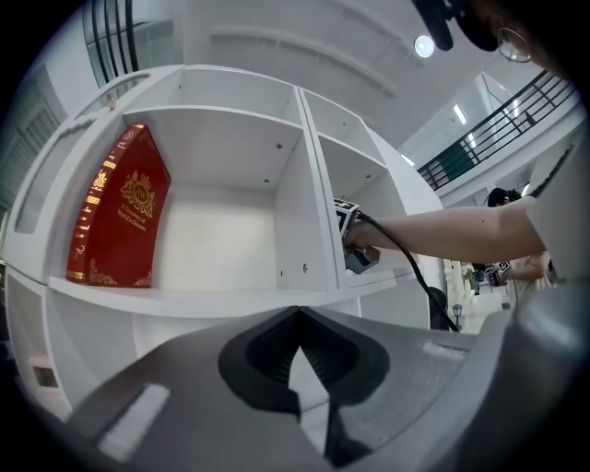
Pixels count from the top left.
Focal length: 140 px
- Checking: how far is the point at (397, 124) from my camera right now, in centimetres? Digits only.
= 256.8
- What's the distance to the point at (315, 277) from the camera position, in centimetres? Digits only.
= 18.7
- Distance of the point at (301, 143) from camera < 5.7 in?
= no
